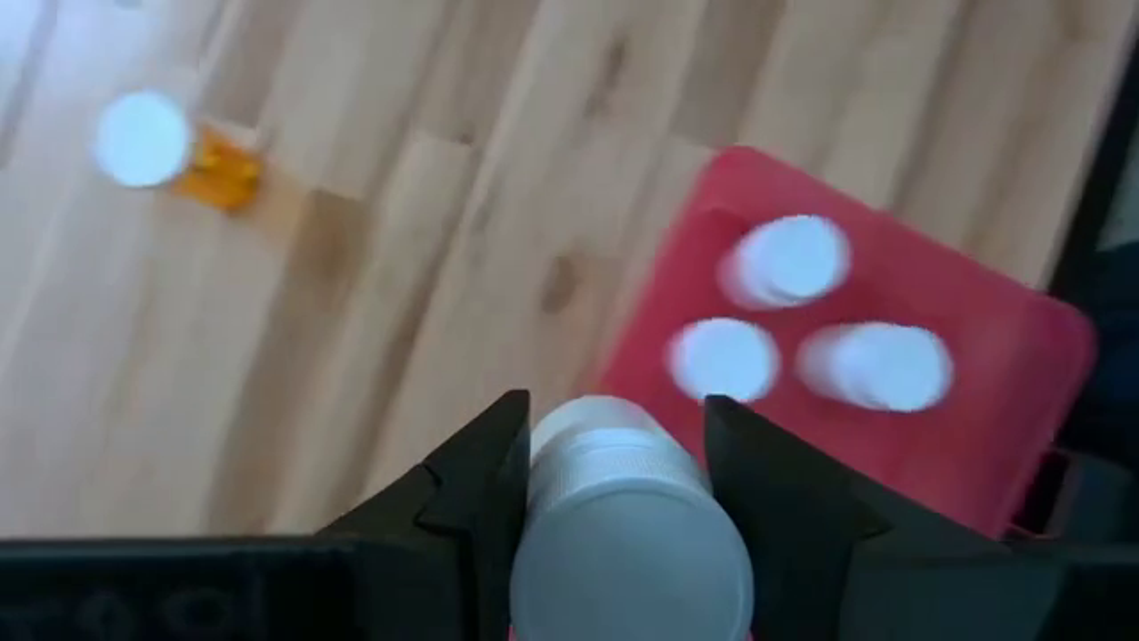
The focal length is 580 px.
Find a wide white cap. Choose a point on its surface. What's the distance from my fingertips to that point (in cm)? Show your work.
Where the fingertips would meet: at (626, 426), depth ≈ 11.0 cm
Wide white cap: at (785, 267), depth ≈ 24.8 cm
Forward = object depth - fingertip depth = 24.8 - 11.0 = 13.8 cm
Right of the fingertips ≈ 8.1 cm
Down from the fingertips ≈ -4.4 cm
Total distance = √(forward² + right² + down²) = √(13.8² + 8.1² + (-4.4)²) = 16.6 cm
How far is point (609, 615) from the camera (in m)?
0.079
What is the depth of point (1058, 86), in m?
0.321
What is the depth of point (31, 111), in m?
0.334
